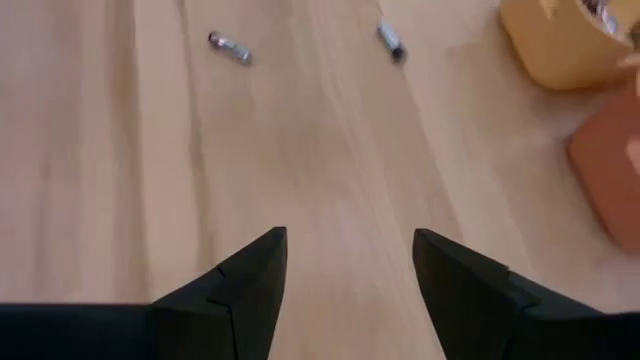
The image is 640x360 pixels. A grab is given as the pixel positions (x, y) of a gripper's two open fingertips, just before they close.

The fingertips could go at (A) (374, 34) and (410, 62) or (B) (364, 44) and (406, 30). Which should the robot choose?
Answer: B

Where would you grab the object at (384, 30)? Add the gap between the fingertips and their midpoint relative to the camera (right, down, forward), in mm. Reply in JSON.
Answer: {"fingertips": [[374, 48], [403, 37]], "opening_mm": 32, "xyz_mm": [63, -128, 300]}

